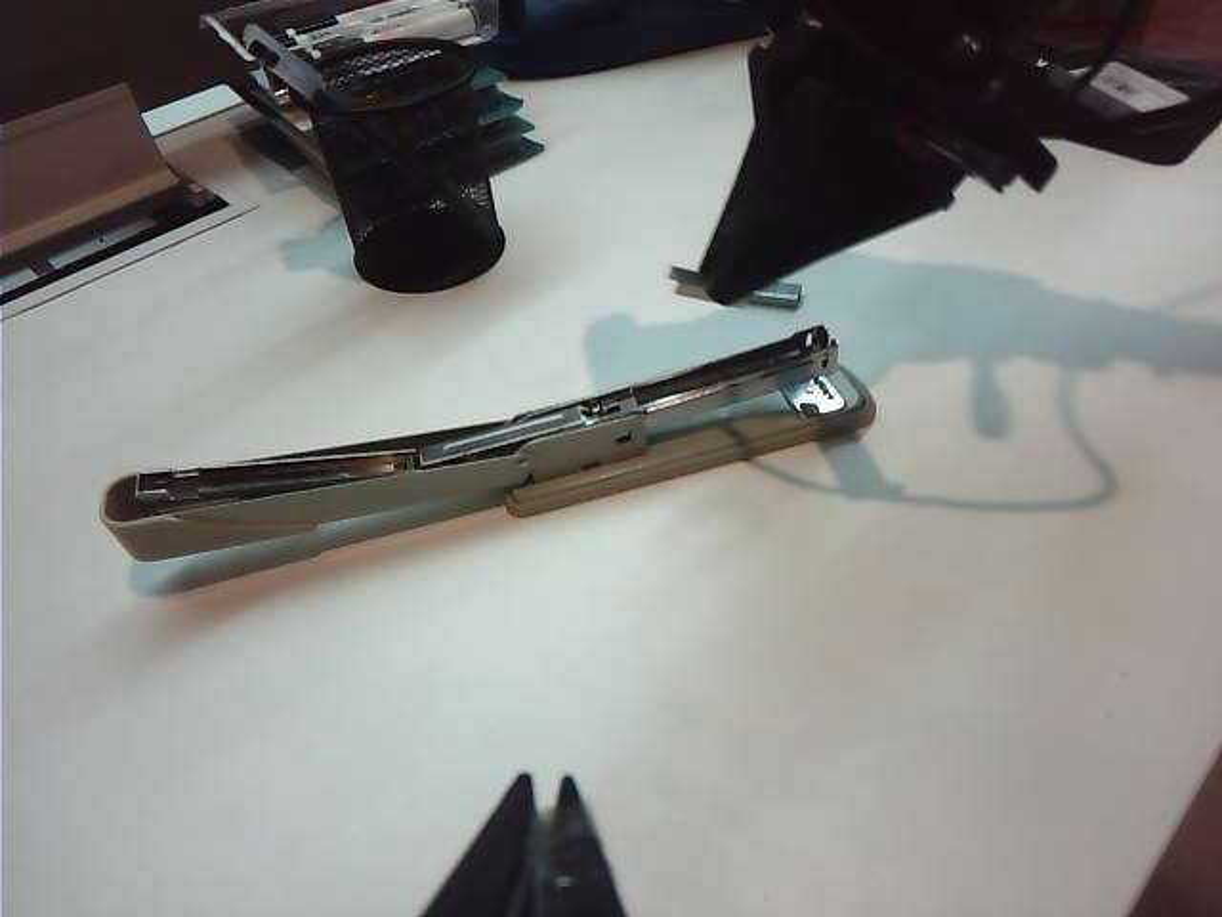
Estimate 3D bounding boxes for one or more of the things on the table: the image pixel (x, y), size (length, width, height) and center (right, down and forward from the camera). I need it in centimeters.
- beige stapler: [793, 390]; [28.6, 2.8, 4.5]; [-3.2, -0.3, 33.5] cm

